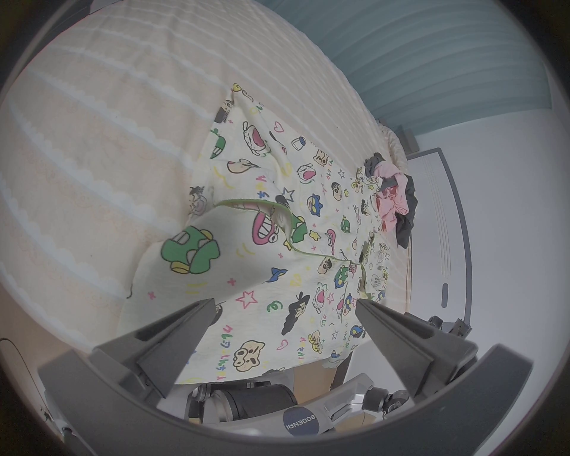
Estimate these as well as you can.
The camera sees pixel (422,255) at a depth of 86.9 cm.
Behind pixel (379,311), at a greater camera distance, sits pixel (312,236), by 18.5 cm.
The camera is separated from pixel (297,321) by 22.3 cm.
